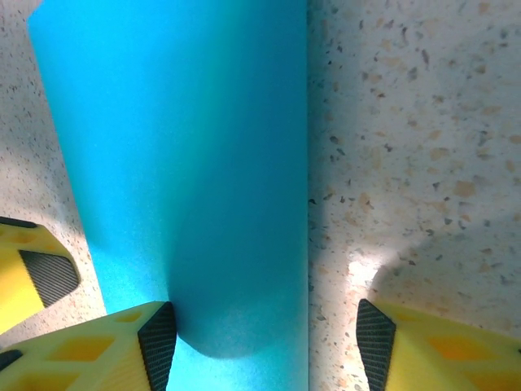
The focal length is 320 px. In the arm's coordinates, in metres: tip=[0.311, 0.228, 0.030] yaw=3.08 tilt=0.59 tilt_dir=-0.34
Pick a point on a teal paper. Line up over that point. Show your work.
Teal paper: at (176, 98)
Where the gripper would land: (266, 317)
Offset right in the image ~ -0.012 m
Offset up in the image ~ 0.061 m
Image right, in the arm's axes = (cos(yaw), sin(yaw)) = (cos(3.08), sin(3.08)) = (-0.998, 0.062)
Image up, in the arm's axes = (-sin(yaw), cos(yaw)) = (-0.062, -0.998)
Move = offset right * image right + offset up * image up = -0.012 * (-0.998, 0.062) + 0.061 * (-0.062, -0.998) = (0.008, -0.062) m
Goal = tip + move = (0.311, 0.228) + (0.008, -0.062) = (0.319, 0.166) m
Distance to move = sqrt(0.008**2 + (-0.062)**2) = 0.063 m
Lined up already (within 0.02 m)? 0.063 >= 0.02, so no
